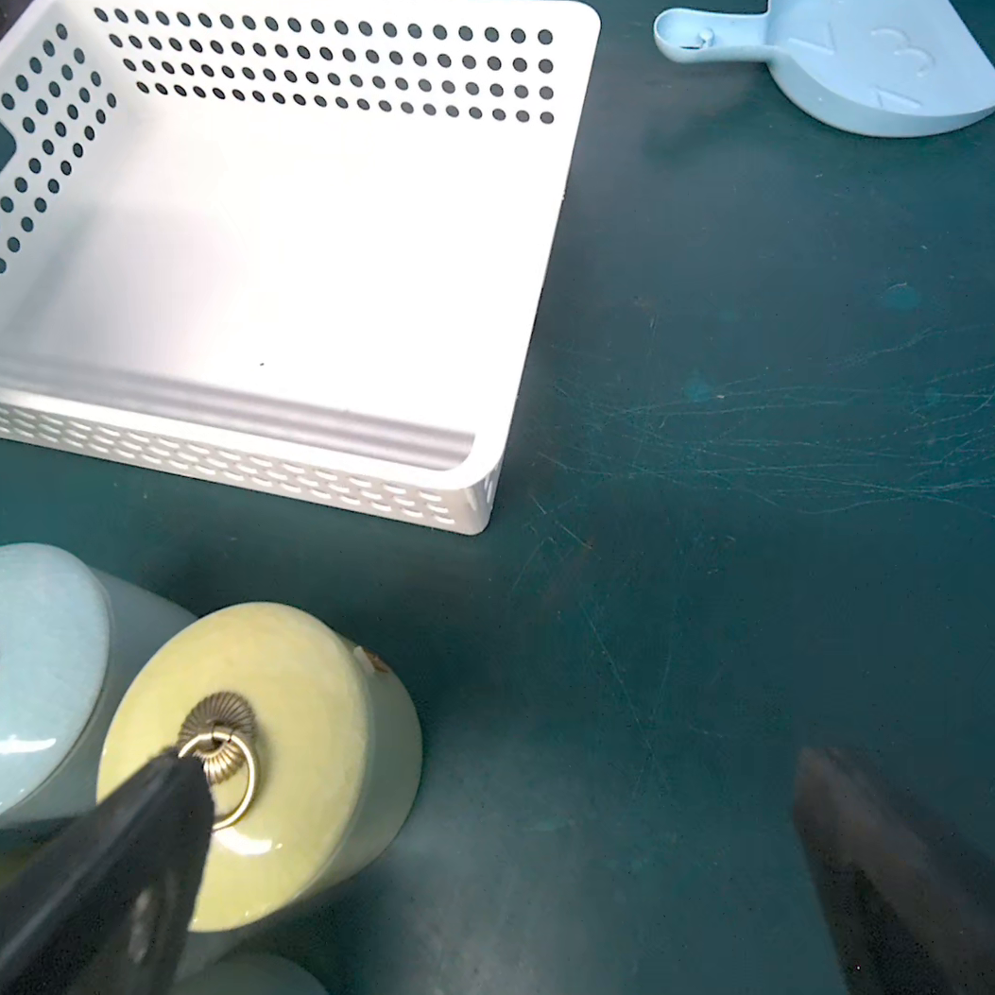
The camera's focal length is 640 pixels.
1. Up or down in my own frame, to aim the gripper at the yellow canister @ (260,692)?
down
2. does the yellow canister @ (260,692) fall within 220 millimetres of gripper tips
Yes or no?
yes
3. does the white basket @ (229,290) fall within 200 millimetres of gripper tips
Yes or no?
no
